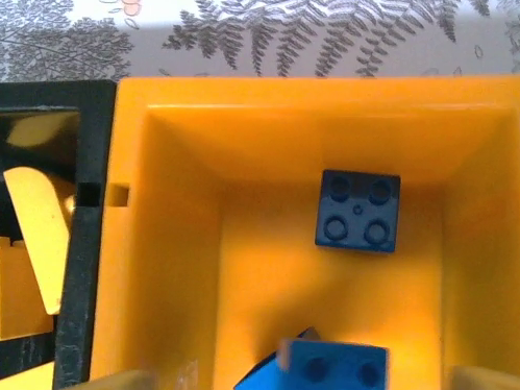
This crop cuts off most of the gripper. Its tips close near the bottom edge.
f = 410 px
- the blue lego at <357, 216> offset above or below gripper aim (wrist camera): 0.010 meters up
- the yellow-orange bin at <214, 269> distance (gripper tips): 0.093 meters
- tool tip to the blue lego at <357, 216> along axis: 0.078 meters
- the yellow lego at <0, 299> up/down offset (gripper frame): 0.022 meters down
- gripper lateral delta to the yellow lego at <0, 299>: 0.120 meters to the left
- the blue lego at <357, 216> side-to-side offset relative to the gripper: 0.023 meters to the right
